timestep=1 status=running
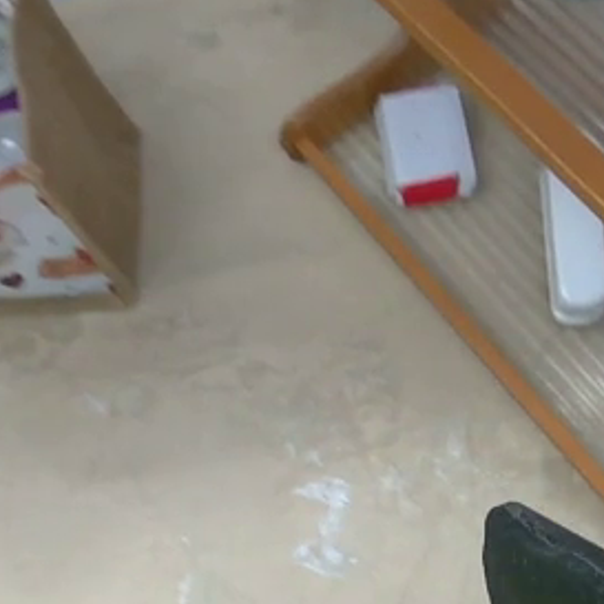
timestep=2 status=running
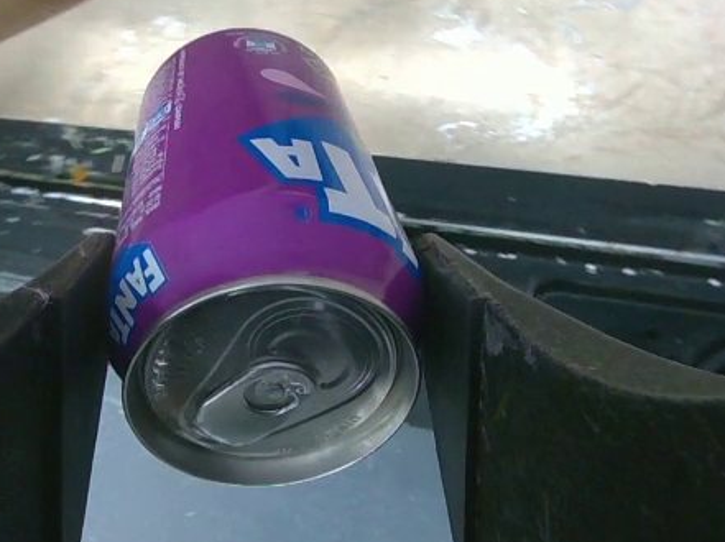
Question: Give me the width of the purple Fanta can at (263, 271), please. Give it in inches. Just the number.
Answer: 2.3

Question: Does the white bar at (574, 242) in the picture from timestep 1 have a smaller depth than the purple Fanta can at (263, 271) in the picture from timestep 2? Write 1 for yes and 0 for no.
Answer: 0

